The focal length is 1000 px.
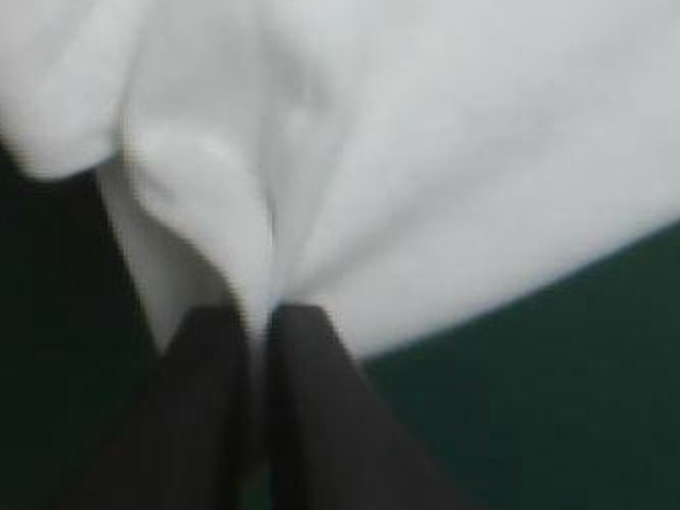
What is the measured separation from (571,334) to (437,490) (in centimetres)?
10.1

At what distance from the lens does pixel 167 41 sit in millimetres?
126

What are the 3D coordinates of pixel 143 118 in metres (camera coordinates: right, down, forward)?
(-0.025, -0.017, 0.127)

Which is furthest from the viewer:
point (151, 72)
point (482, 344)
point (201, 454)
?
point (482, 344)

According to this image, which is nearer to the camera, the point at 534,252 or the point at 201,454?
the point at 201,454

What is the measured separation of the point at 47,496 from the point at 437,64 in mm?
94

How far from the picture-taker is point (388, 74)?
0.139m

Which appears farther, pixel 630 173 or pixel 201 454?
pixel 630 173

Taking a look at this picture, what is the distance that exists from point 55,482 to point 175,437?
0.087m

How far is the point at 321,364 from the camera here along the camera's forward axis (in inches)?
4.03

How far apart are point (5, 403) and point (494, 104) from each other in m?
0.089

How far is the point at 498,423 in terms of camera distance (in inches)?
7.13

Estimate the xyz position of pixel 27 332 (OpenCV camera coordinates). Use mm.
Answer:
(-49, 12, 156)

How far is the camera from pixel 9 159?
14.5 cm

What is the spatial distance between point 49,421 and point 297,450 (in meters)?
0.083

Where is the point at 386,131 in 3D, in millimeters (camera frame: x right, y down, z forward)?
(7, -17, 141)

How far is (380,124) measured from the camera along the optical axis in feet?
0.460

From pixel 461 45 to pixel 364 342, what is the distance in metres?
0.047

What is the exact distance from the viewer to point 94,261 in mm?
155

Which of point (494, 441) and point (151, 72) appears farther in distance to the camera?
point (494, 441)

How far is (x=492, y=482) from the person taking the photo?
0.183 metres

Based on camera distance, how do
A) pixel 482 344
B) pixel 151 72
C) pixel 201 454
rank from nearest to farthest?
pixel 201 454
pixel 151 72
pixel 482 344

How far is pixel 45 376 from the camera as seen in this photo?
16.0 cm
